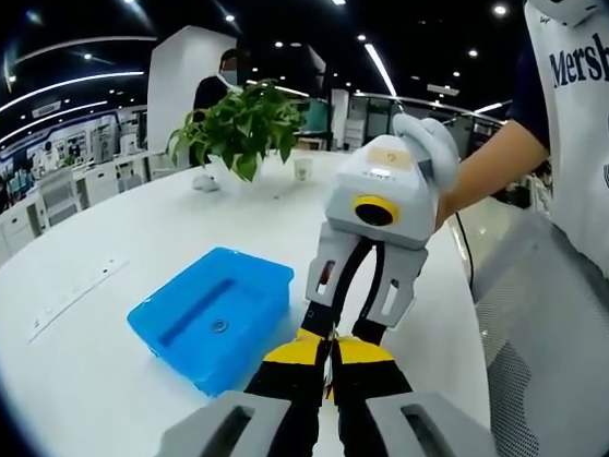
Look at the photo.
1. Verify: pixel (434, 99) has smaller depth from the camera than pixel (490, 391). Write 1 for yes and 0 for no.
0
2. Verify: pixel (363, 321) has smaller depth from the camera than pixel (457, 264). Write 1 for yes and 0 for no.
1
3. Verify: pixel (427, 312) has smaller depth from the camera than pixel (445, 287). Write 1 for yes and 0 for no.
1
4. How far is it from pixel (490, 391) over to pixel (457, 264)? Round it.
0.25 m
